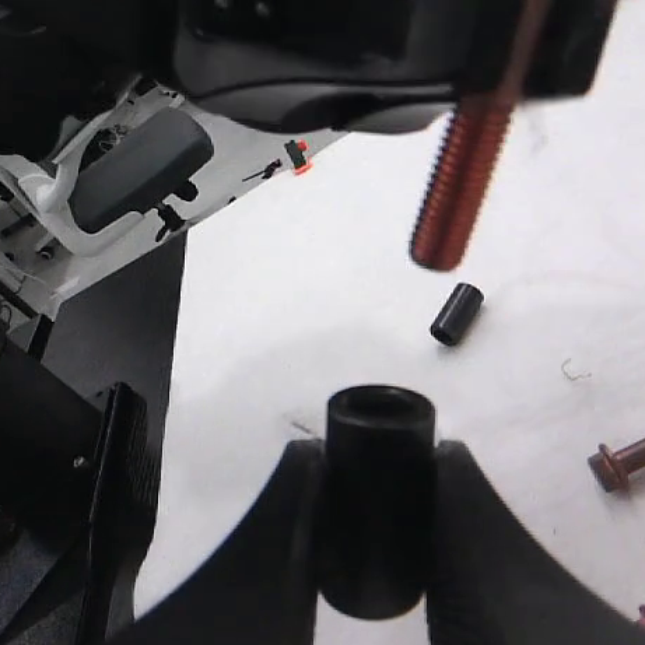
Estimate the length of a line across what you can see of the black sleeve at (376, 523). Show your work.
True span ≈ 3.7 cm
Edge pixels: (370, 620), (385, 386)
Span in pixels = √((385 - 370)² + (620 - 386)²) = 234 px
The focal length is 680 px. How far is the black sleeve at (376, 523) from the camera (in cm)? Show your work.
Distance from the camera = focal length · true span / span in pixels = 680 · 3.7 / 234 = 10.8 cm
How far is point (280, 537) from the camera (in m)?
0.084
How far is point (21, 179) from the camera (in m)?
1.679
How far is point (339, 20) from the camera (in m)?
0.115
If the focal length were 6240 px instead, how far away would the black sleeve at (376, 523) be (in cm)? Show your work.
Distance from the camera = focal length · true span / span in pixels = 6240 · 3.7 / 234 = 98.7 cm
